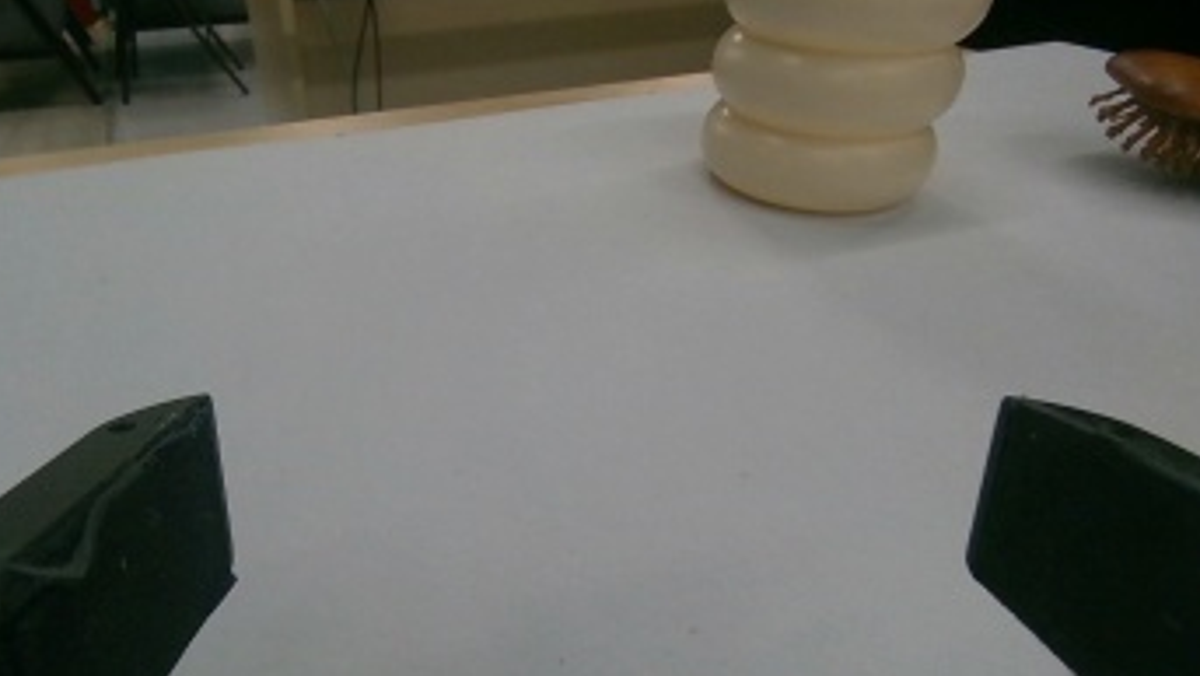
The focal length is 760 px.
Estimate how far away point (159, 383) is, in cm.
22.4
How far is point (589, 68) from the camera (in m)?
1.637
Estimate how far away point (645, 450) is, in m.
0.203
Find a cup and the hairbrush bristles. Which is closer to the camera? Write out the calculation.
Cup: pixel (841, 85), depth ≈ 29.5 cm
Hairbrush bristles: pixel (1191, 113), depth ≈ 33.4 cm
Depths: 29.5 < 33.4
Closer to the camera: cup
